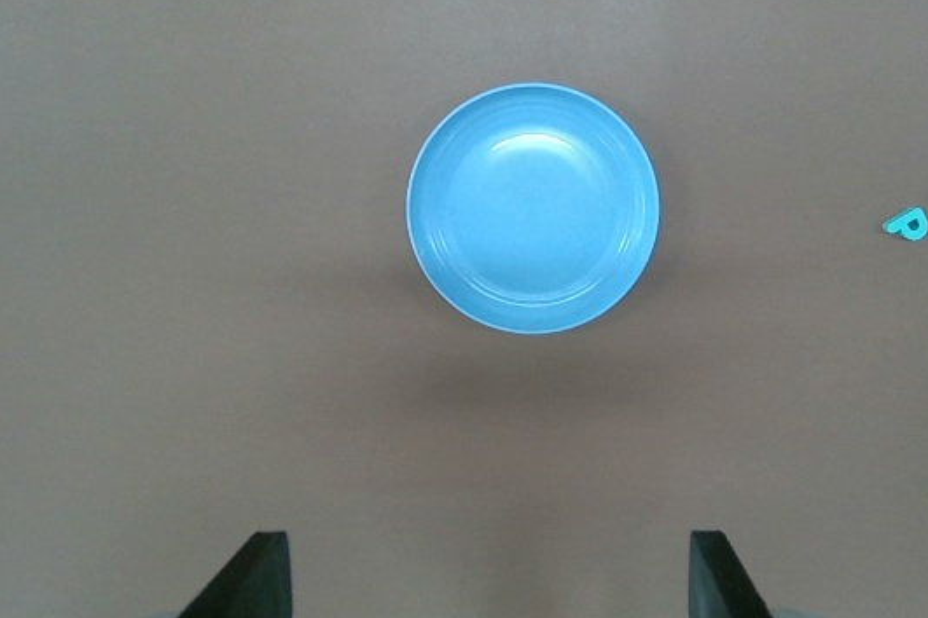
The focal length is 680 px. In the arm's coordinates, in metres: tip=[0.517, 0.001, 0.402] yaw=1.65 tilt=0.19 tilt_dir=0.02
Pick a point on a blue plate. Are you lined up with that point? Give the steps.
Blue plate: at (532, 203)
Going straight down, the gripper lands at: (527, 229)
Offset right in the picture: about 0.005 m
Offset up in the picture: about 0.021 m
Picture right, in the arm's axes = (cos(yaw), sin(yaw)) = (cos(1.65), sin(1.65)) = (-0.079, 0.997)
Picture up, in the arm's axes = (-sin(yaw), cos(yaw)) = (-0.997, -0.079)
Move = offset right * picture right + offset up * picture up = 0.005 * (-0.079, 0.997) + 0.021 * (-0.997, -0.079) = (-0.021, 0.003) m
Goal = tip + move = (0.517, 0.001) + (-0.021, 0.003) = (0.496, 0.004) m
Length of the move = sqrt((-0.021)^2 + 0.003^2) = 0.021 m
Lined up (within 0.02 m)? 0.021 >= 0.02, so no
